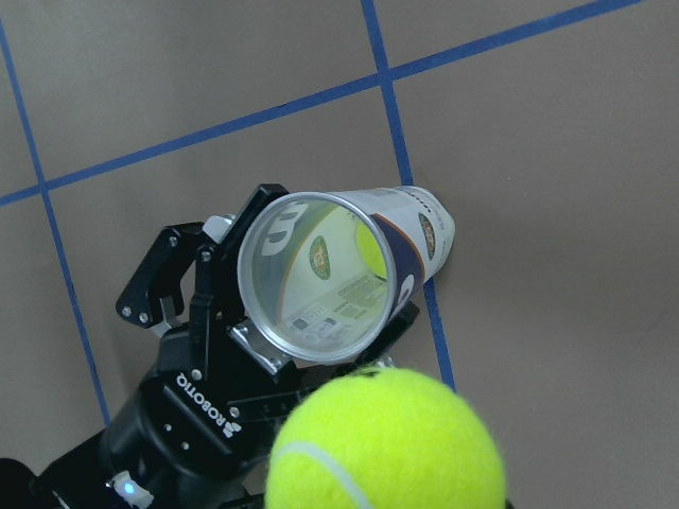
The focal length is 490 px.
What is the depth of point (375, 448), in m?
0.11
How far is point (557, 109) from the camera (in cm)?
36.0
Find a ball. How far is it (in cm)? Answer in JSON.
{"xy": [383, 439], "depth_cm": 11.2}
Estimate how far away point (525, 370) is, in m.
0.40
